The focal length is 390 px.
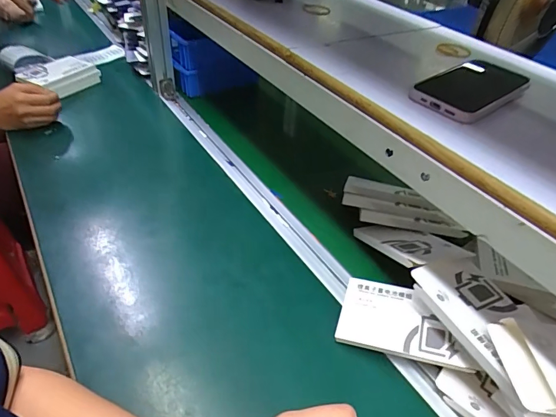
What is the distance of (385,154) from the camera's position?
0.40 meters

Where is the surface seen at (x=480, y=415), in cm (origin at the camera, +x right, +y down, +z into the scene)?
(20.1, 20.6, 38.8)

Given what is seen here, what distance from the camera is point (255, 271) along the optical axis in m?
0.51

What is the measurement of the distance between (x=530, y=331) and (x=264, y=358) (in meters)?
0.27

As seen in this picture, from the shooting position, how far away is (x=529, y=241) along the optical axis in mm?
305

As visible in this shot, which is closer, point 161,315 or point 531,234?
point 531,234

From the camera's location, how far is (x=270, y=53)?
53.2 cm

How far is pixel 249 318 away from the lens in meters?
0.48

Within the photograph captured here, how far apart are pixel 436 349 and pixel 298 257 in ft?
0.68

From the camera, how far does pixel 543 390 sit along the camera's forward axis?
0.32 meters

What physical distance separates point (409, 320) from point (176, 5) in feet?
2.33

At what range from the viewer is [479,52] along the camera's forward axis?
0.52 m

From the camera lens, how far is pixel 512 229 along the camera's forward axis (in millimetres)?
309

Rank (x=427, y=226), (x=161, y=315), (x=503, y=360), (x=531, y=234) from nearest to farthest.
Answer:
(x=531, y=234)
(x=503, y=360)
(x=161, y=315)
(x=427, y=226)

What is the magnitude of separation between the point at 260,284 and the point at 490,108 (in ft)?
1.07

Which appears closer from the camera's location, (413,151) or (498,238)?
(498,238)

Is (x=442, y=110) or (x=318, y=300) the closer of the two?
(x=442, y=110)

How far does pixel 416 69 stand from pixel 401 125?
1.143ft

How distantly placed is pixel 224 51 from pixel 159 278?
0.38 m

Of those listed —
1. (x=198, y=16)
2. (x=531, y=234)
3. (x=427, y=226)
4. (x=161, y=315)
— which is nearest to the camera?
(x=531, y=234)

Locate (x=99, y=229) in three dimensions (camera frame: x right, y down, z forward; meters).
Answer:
(-0.262, 0.032, 0.575)

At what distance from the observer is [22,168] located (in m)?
0.62

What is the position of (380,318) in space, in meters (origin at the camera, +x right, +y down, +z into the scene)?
(0.117, 0.126, 0.444)
